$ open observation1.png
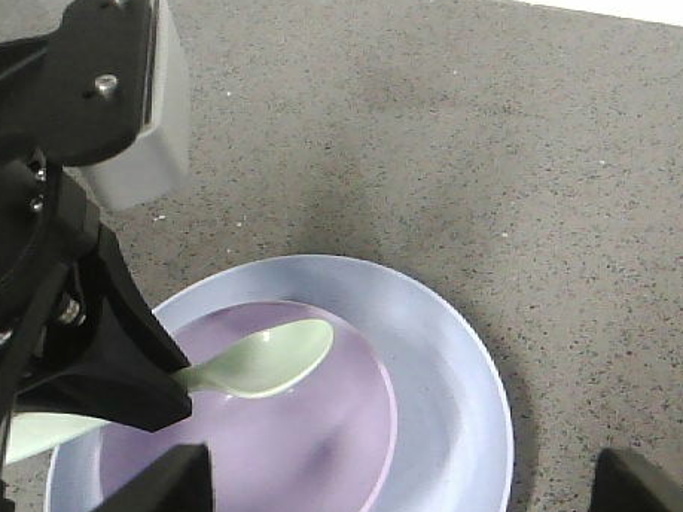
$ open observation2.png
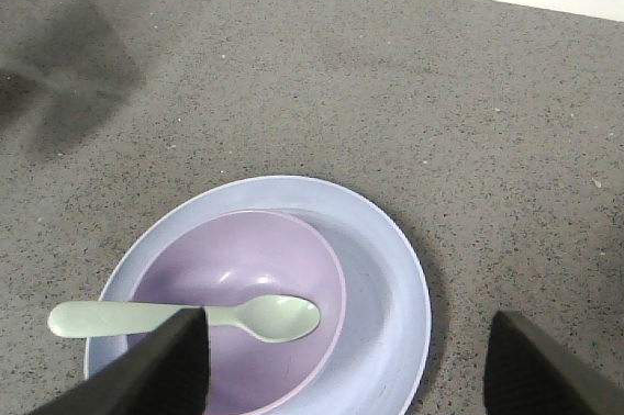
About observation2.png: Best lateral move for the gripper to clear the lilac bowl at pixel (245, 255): right.
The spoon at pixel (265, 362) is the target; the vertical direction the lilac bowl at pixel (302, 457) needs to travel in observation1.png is up.
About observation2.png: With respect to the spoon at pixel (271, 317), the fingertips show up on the right side of the frame.
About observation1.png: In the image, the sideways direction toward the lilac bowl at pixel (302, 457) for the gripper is left.
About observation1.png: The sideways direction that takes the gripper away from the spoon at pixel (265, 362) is right.
